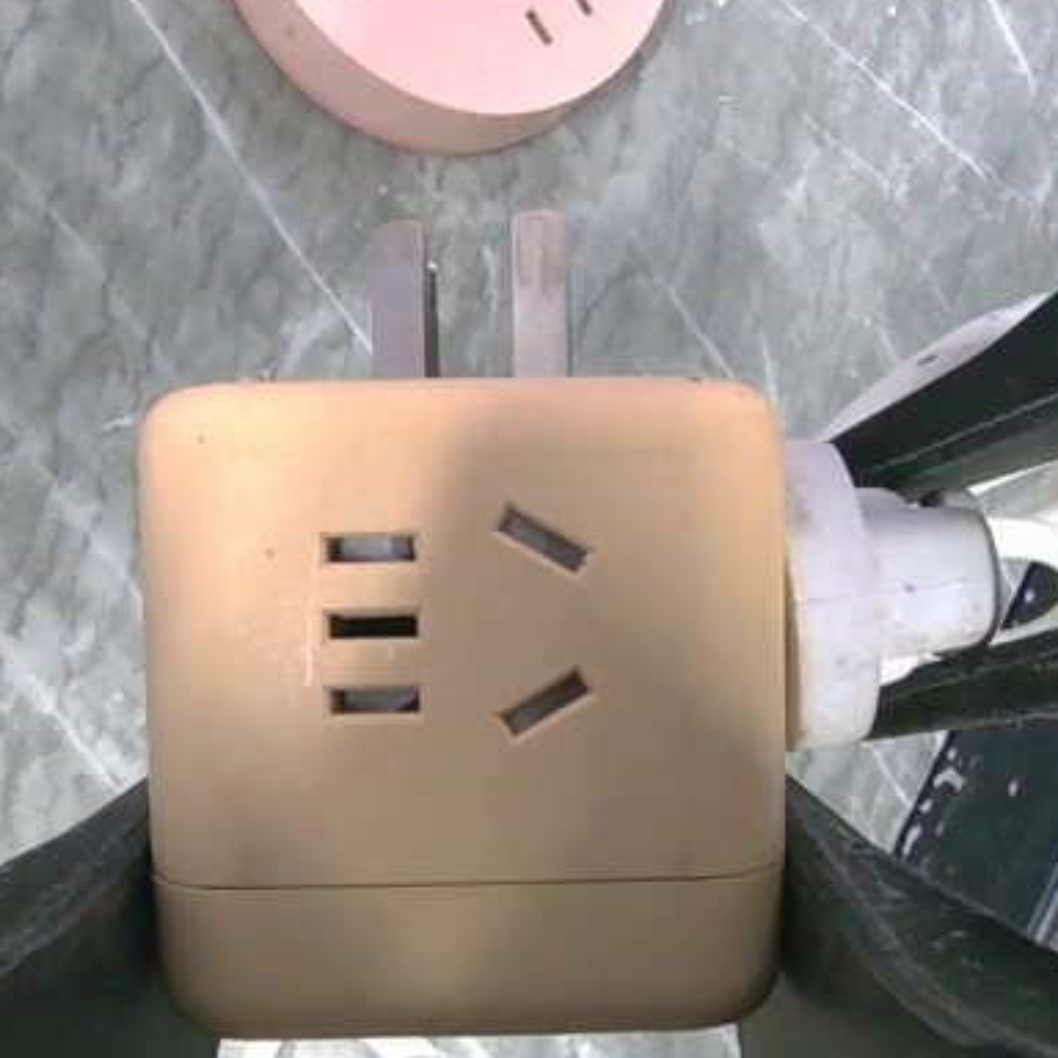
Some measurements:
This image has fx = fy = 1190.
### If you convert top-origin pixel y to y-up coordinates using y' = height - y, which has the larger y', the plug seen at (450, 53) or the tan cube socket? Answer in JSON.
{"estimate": "the plug"}

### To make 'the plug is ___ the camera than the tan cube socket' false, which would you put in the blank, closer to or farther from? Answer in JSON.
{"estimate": "closer to"}

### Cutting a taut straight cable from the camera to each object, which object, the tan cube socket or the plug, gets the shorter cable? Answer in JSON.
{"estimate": "the tan cube socket"}

